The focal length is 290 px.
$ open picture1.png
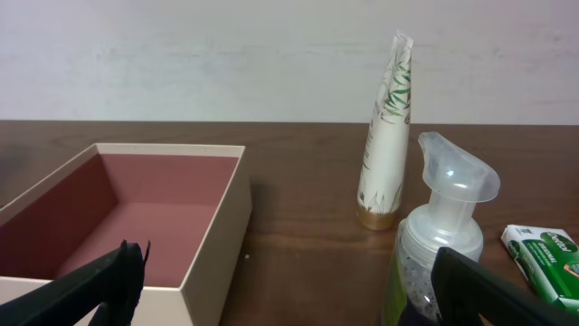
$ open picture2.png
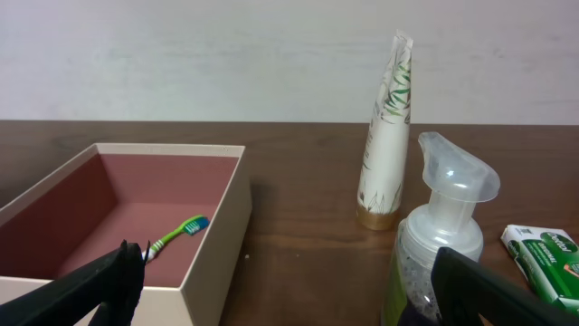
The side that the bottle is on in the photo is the right.
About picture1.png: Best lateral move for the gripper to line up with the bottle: right.
